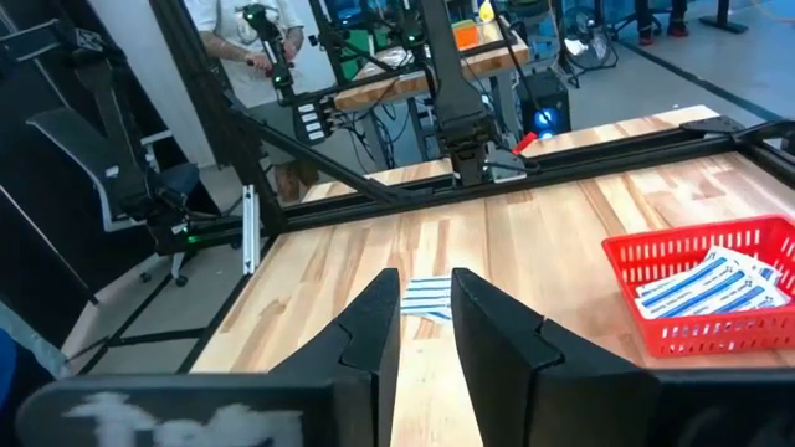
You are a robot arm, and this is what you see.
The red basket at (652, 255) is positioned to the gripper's right.
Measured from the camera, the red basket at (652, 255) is 393 millimeters away.
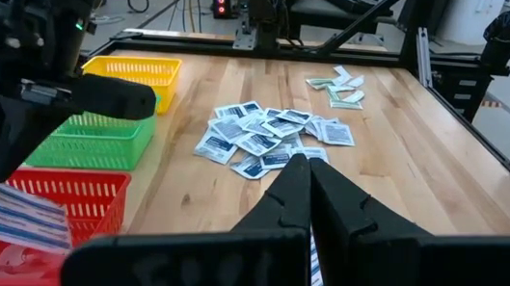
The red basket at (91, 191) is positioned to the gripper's left.
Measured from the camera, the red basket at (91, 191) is 295 millimeters away.
